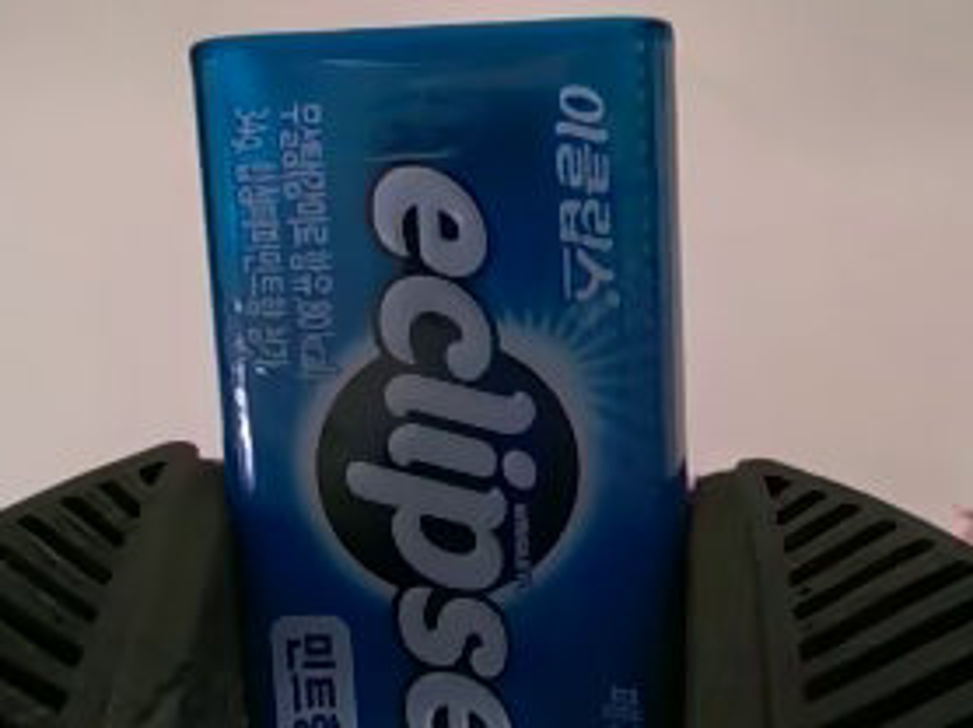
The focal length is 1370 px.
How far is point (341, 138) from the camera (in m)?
0.109
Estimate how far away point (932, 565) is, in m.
0.104
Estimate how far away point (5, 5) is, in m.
0.263
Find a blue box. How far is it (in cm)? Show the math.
Pixel: (439, 208)
Edges: (227, 491), (685, 470)
Span in the image = √((685 - 227)² + (491 - 470)²) = 458 px
Actual span ≈ 3.8 cm
Distance from the camera = focal length × actual span / span in the image = 1370 × 3.8 / 458 = 11.4 cm
